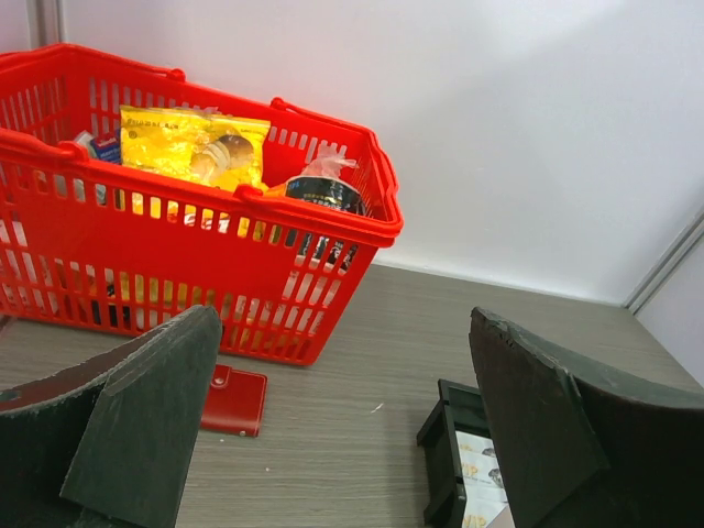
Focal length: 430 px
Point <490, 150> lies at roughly 29.3 inches from the camera.
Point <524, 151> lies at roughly 29.7 inches from the camera.
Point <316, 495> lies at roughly 16.5 inches from the camera.
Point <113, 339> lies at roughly 19.5 inches from the camera.
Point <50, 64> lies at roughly 20.7 inches from the camera.
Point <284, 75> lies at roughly 25.0 inches from the camera.
